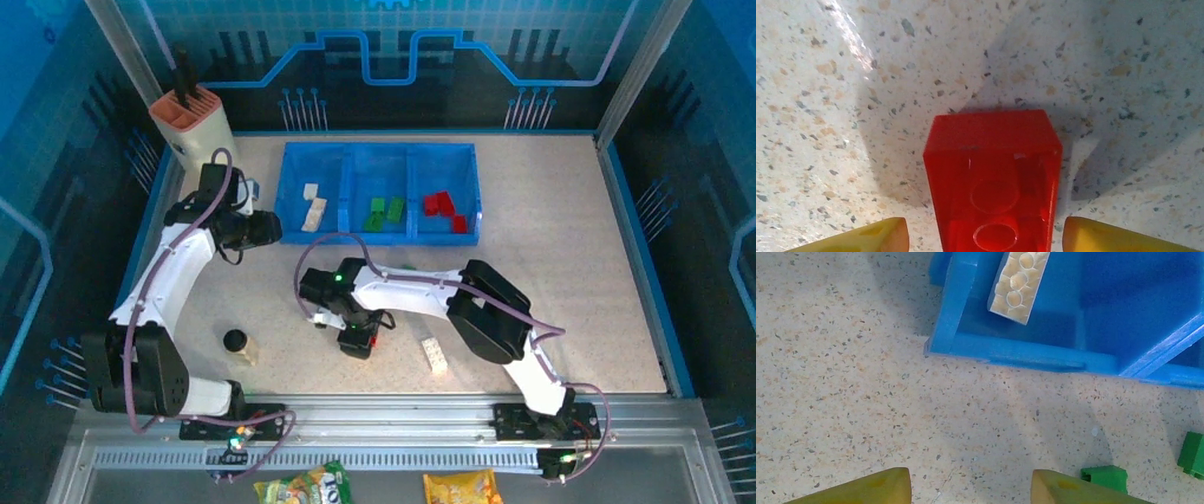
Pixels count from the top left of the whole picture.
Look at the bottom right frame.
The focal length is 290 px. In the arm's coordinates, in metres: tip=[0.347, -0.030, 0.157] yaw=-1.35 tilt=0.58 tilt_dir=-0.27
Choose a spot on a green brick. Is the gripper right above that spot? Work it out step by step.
Green brick: pixel (1105, 476)
Spot straight below the gripper: (917, 426)
Error right in the picture ≈ 0.166 m
Error up in the picture ≈ -0.050 m
Picture right, in the arm's axes = (cos(yaw), sin(yaw)) = (cos(-1.35), sin(-1.35)) = (0.219, -0.976)
Picture up, in the arm's axes = (-sin(yaw), cos(yaw)) = (0.976, 0.219)
Move = error right × picture right + error up × picture up = 0.166 × (0.219, -0.976) + (-0.050) × (0.976, 0.219) = (-0.012, -0.173) m
Target = tip + move = (0.347, -0.030) + (-0.012, -0.173) = (0.335, -0.203) m
Distance to move = √((-0.012)² + (-0.173)²) = 0.173 m
Lined up (within 0.02 m)? 0.173 ≥ 0.02, so no
